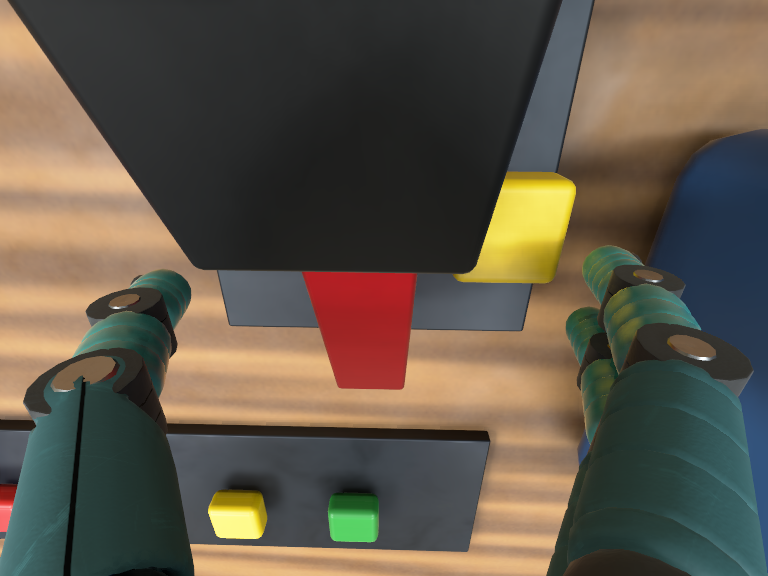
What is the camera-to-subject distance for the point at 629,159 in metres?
0.203

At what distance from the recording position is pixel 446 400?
0.949ft

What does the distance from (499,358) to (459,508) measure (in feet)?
0.532

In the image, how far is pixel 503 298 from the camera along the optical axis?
0.189 meters

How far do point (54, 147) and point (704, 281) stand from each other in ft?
1.133

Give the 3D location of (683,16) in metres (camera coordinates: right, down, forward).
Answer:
(0.141, -0.127, 0.173)

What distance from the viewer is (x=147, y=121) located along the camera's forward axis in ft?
0.108

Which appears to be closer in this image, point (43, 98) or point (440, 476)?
point (43, 98)

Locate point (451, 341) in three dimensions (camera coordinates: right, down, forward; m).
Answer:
(0.048, 0.038, 0.263)

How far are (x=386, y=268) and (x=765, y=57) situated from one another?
9.92 inches

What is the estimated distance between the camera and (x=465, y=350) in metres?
0.266

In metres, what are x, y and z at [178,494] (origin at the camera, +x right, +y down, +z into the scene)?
(-0.035, 0.035, 0.062)

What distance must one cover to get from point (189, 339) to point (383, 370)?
18.6 centimetres

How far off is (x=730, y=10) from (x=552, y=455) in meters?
0.309

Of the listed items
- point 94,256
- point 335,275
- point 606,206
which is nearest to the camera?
point 335,275

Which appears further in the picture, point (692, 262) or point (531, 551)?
point (531, 551)

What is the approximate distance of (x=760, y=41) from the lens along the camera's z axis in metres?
0.177

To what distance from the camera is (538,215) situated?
123 millimetres

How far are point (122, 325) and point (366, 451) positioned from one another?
24.8 cm

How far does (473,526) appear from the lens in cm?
36.7

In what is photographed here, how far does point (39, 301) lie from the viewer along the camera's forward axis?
0.255 m

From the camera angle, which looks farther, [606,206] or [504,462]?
[504,462]

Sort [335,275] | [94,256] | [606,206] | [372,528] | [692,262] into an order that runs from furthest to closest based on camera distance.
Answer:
[372,528], [94,256], [606,206], [692,262], [335,275]
